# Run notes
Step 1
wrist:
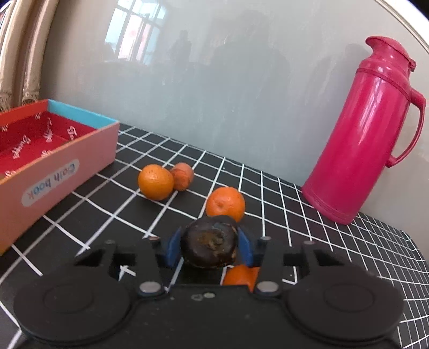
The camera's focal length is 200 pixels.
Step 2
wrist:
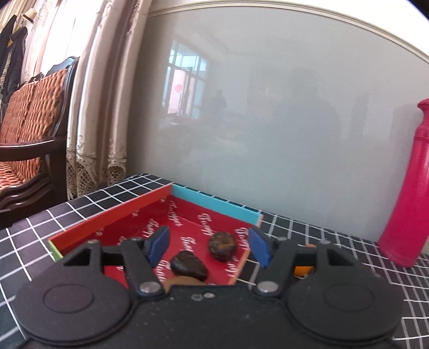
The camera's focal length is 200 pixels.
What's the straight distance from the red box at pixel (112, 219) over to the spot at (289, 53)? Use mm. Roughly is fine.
The distance is about 504 millimeters.

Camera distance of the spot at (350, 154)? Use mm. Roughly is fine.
Maybe 382 millimeters.

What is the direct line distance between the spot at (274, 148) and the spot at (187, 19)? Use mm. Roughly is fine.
Approximately 468 millimeters.

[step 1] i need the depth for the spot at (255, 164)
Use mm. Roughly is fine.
The spot at (255, 164) sits about 422 millimeters away.

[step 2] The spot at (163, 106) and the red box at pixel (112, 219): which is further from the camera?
The spot at (163, 106), I'd say.

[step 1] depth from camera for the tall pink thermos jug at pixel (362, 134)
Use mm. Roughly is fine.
Its depth is about 259 millimeters.

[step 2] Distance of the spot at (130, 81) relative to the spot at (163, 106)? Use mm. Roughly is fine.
It's about 129 millimeters.

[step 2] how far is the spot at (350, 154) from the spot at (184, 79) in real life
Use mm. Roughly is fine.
Roughly 474 millimeters in a straight line.

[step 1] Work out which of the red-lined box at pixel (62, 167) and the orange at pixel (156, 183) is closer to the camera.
Should be the red-lined box.

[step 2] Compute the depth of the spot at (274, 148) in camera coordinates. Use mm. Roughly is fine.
454 millimeters from the camera.

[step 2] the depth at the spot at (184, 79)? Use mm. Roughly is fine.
Roughly 504 millimeters from the viewpoint.

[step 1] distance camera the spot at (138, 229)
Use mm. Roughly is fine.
The depth is 177 millimeters.

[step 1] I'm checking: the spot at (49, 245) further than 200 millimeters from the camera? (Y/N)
N

